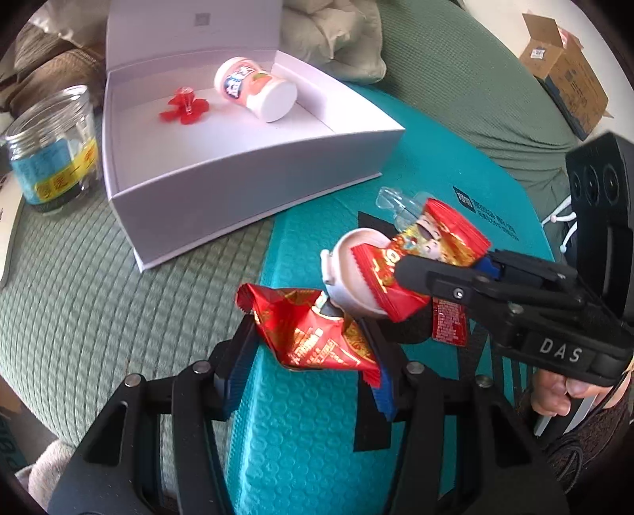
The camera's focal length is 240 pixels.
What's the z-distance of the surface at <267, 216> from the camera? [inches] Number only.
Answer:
6.5
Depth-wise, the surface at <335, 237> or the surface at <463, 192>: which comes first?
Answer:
surface at <335, 237>
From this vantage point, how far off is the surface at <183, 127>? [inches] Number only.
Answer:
7.3
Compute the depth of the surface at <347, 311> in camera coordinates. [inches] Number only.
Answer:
5.2
